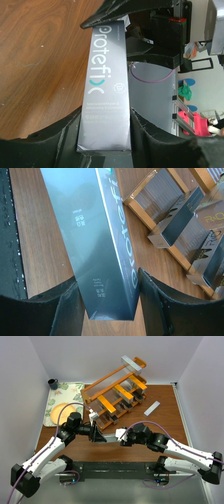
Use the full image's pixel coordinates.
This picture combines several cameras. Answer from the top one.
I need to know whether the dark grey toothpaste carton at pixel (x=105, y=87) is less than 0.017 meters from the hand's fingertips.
No.
